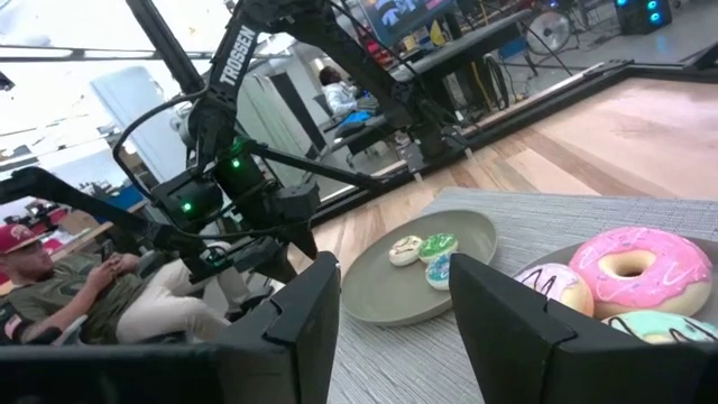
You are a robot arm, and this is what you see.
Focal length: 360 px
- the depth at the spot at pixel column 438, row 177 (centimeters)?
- 69.3 cm.
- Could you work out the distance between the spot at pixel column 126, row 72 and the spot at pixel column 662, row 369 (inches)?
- 162.9 in.
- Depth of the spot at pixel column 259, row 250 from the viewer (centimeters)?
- 45.0 cm.
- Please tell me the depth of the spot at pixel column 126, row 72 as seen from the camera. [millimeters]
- 3331 mm.
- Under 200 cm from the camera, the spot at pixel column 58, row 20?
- No.
